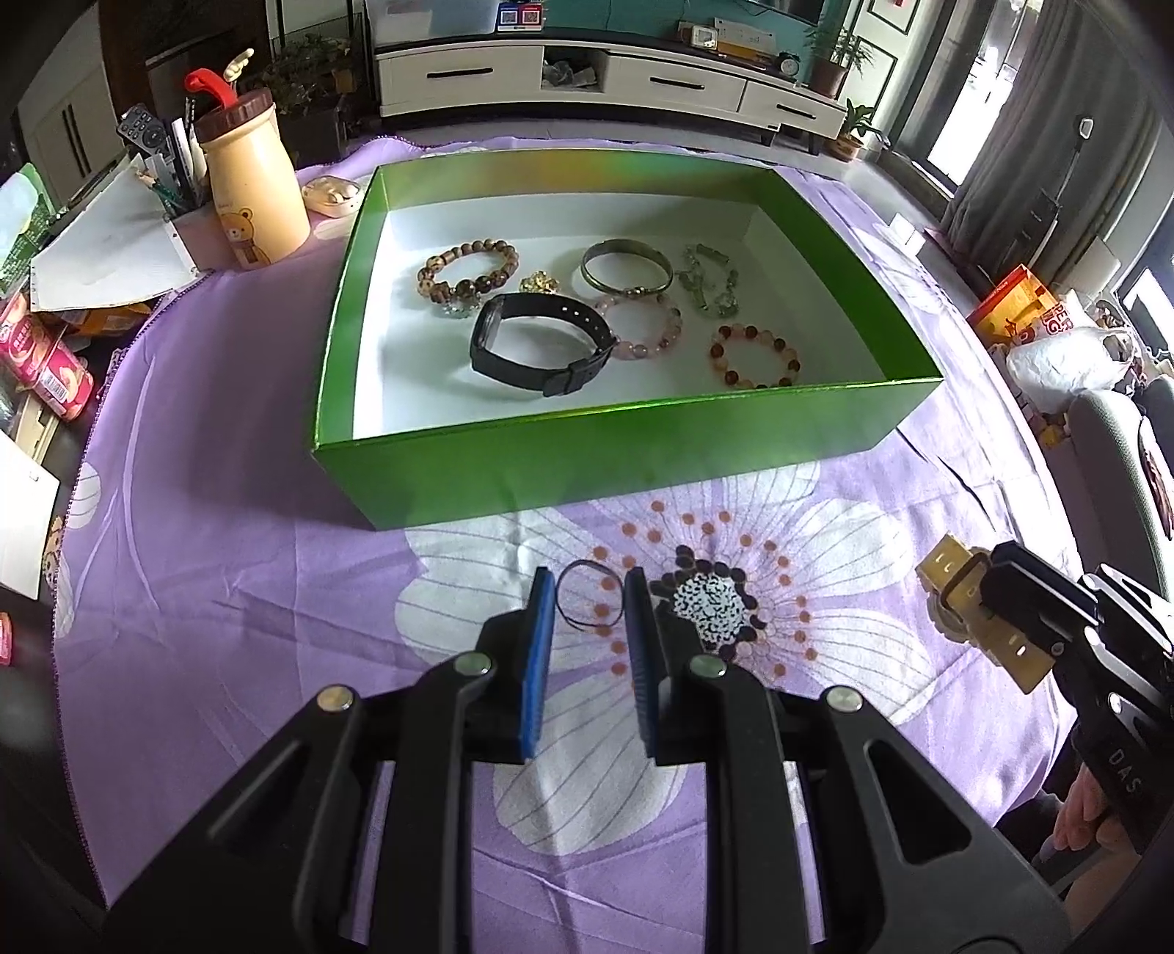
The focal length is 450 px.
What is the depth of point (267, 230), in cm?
24.1
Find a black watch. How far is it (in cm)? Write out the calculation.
Location: (569, 379)
Opposite edges: (476, 322), (606, 362)
Size in the image = √((606 - 476)² + (362 - 322)²) = 136 px
Physical size ≈ 6.6 cm
Depth = focal length × physical size / size in the image = 450 × 6.6 / 136 = 21.8 cm
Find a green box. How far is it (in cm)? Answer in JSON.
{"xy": [503, 465], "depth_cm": 15.4}
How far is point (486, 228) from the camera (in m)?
0.271
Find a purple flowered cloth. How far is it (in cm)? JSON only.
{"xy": [226, 584], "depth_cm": 15.8}
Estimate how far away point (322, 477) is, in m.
0.191
